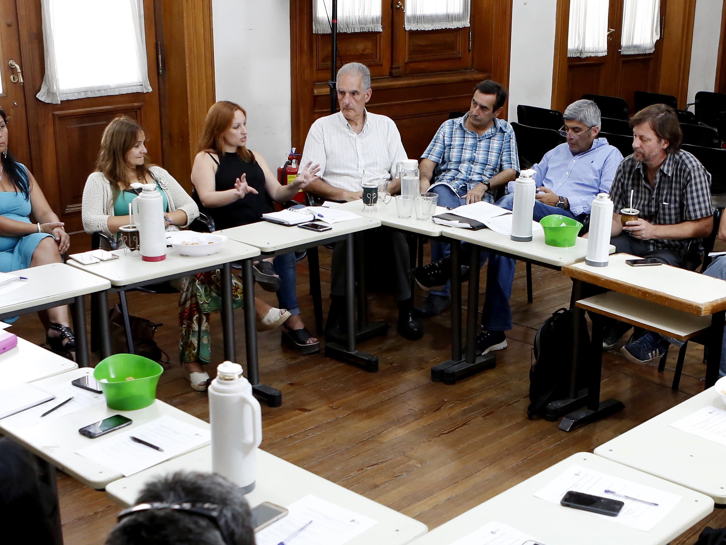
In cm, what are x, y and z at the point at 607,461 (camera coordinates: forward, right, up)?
(246, 59, -46)

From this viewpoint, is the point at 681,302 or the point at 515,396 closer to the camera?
the point at 681,302

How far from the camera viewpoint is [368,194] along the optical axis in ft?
16.1

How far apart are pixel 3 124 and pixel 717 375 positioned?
3119 millimetres

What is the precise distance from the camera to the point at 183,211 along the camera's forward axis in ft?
15.5

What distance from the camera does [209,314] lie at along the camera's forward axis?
4.71m

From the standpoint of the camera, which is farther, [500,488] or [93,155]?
[93,155]

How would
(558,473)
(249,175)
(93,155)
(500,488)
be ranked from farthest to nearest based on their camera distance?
(93,155) → (249,175) → (500,488) → (558,473)

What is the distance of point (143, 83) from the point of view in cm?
616

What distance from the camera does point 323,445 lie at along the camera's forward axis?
4038mm

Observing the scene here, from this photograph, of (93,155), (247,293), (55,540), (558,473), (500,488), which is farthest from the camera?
(93,155)

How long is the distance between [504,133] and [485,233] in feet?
4.07

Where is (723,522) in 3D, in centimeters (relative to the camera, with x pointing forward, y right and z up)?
(343, 123, -86)

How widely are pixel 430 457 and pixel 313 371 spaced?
102 cm

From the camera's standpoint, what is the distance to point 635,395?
14.8 feet

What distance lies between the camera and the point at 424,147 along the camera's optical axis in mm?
7609

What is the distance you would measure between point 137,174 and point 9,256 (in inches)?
25.6

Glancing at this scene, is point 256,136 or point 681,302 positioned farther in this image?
point 256,136

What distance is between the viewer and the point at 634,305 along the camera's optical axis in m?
4.05

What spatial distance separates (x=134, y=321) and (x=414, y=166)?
1501mm

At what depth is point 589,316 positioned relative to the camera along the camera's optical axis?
4630 millimetres

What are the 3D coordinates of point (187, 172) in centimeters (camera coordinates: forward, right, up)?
(636, -105, 60)

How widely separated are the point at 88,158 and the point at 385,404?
2.61 meters
